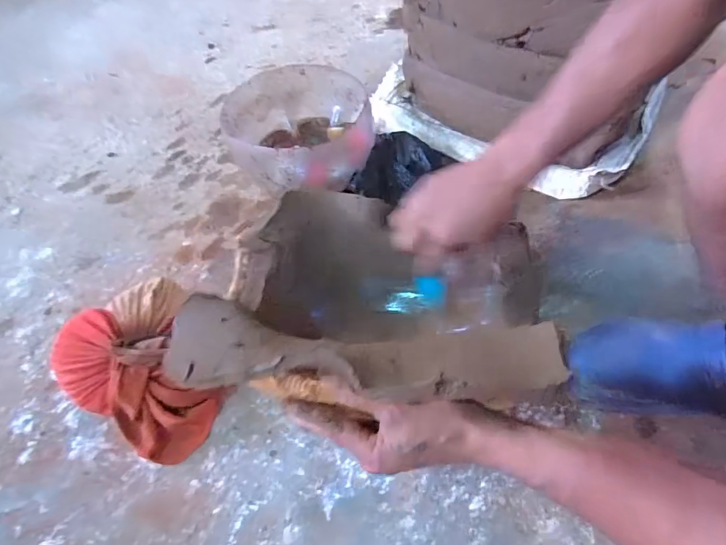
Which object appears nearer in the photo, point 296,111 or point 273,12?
point 296,111

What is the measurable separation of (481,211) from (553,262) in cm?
28.2

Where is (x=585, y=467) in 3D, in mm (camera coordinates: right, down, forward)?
(152, 133, 271)

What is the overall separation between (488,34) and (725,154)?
529 mm

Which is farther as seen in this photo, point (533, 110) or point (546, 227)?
point (546, 227)

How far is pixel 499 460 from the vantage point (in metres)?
0.29

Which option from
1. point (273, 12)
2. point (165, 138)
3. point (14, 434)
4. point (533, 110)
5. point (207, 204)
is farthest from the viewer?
point (273, 12)

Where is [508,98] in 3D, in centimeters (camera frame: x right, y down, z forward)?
(24.8, -29.4, 68.4)

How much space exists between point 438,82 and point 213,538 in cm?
76.2

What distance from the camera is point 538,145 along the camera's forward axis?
1.198 ft

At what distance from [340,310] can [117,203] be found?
1.682 feet

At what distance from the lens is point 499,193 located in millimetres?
389

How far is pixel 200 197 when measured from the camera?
2.585 ft

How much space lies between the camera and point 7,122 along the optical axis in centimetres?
98.2

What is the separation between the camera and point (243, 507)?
49.1cm

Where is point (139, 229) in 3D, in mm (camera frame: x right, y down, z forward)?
(-373, -72, 752)

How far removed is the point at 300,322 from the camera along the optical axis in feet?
1.71

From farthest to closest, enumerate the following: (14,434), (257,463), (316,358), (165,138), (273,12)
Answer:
(273,12), (165,138), (14,434), (257,463), (316,358)

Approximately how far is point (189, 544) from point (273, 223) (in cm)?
36.9

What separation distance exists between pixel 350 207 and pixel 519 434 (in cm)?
35.6

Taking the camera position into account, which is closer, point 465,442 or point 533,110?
point 465,442

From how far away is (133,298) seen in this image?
0.59m

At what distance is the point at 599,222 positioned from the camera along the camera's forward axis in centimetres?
63.7
